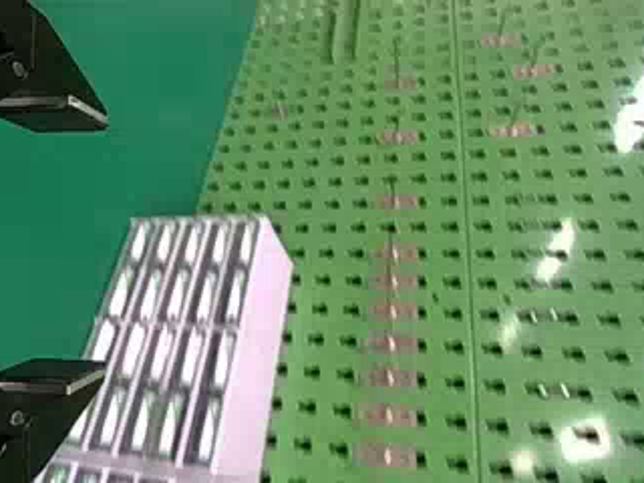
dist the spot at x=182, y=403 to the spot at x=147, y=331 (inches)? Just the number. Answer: 4.6
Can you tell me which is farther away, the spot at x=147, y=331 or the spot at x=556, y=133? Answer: spot at x=556, y=133
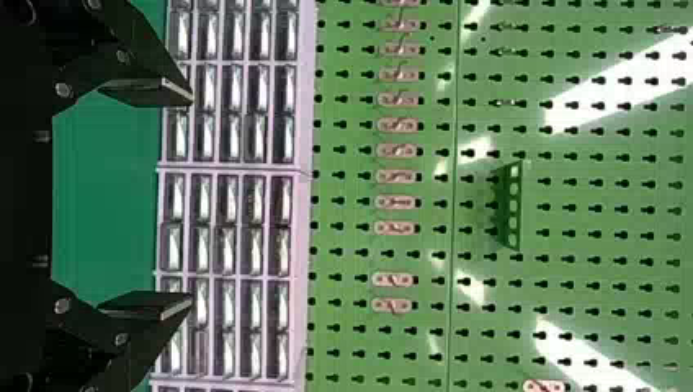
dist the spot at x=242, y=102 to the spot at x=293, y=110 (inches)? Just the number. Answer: 3.1
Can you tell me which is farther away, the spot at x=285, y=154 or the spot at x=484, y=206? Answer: spot at x=484, y=206
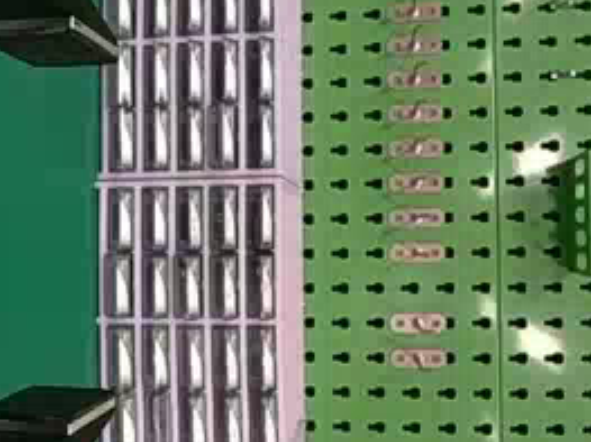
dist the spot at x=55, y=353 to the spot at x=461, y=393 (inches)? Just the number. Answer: 20.0
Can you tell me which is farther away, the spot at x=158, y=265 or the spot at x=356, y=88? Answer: spot at x=356, y=88
